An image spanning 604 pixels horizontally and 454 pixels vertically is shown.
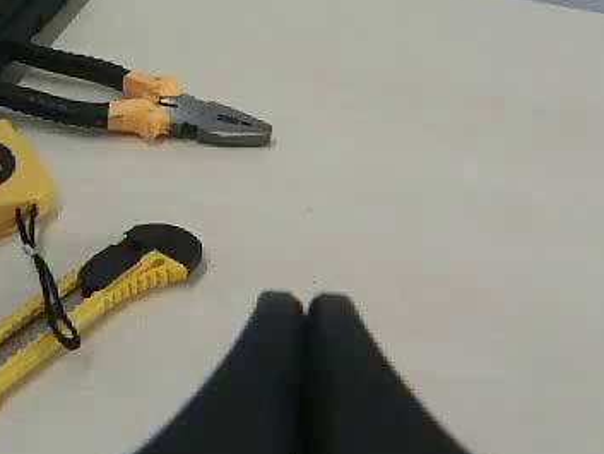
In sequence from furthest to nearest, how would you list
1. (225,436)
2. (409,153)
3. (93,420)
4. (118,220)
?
(409,153), (118,220), (93,420), (225,436)

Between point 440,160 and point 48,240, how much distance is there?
21.1 cm

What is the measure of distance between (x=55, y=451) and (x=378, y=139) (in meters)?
0.245

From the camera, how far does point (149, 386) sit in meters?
0.323

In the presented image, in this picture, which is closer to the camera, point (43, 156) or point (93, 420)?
point (93, 420)

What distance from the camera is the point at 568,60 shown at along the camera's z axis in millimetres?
571

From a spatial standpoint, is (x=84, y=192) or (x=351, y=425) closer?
(x=351, y=425)

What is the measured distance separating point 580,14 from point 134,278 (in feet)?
1.421

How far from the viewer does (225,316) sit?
1.160 feet

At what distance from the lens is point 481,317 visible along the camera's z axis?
0.375 m

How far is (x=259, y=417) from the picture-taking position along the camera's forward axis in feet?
0.275

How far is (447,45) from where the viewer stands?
1.855 feet

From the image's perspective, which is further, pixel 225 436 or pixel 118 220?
pixel 118 220

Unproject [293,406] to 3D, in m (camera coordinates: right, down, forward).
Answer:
(-0.001, 0.019, 0.090)

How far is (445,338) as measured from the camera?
1.188ft

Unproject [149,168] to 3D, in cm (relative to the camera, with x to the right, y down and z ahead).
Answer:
(-7.6, -2.9, 41.8)

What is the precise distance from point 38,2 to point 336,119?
7.42 inches

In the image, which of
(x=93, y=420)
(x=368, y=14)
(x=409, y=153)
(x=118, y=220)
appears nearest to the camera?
(x=93, y=420)

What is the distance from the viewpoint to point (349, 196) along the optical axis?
42.5 cm

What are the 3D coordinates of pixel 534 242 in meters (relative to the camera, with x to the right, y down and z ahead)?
(0.114, 0.007, 0.419)

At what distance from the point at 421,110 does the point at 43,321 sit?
10.16 inches

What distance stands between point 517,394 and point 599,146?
20.5 cm

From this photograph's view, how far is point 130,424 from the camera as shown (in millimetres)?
310
